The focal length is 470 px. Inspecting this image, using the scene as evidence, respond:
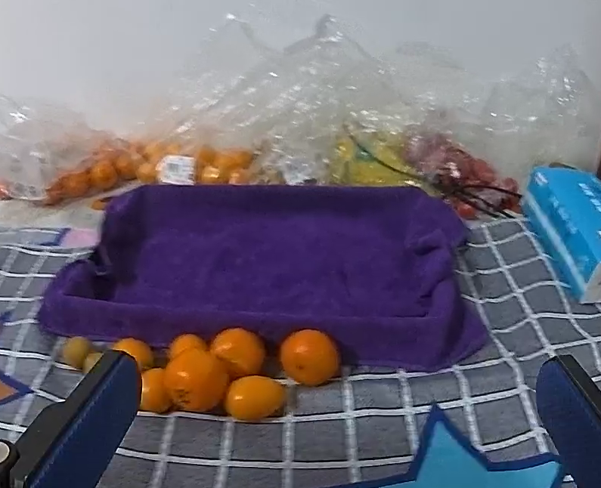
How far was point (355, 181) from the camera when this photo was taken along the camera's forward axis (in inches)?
21.20

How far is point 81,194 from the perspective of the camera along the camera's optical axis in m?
0.593

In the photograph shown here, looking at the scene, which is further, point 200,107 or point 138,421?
point 200,107

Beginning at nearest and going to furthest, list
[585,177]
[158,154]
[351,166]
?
[585,177] → [351,166] → [158,154]

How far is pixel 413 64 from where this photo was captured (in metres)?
0.438

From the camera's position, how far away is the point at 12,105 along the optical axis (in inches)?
18.46

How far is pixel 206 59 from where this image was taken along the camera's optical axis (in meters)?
0.538

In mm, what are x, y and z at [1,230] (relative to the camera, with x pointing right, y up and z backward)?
(-393, 14, -522)

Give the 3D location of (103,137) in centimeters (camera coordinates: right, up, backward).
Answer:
(-27.2, 14.3, -58.9)

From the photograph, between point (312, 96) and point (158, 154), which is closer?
point (312, 96)

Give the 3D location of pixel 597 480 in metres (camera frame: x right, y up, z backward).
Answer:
(0.058, -0.048, -0.070)

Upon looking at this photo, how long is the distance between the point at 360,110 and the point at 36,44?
0.507 meters

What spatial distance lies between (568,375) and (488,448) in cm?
22.5

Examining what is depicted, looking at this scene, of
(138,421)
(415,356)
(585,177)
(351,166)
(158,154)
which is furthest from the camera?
(158,154)

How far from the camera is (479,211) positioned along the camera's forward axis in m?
0.500

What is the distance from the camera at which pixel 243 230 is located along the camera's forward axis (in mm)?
505

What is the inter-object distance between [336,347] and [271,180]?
0.261 m

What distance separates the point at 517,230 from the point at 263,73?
36.4 cm

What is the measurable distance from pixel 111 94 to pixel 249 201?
1.012 ft

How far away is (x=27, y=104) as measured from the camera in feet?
1.555

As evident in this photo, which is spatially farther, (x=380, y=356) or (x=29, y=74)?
(x=29, y=74)

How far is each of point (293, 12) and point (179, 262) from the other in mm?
354

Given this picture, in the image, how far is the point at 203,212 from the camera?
0.522 m
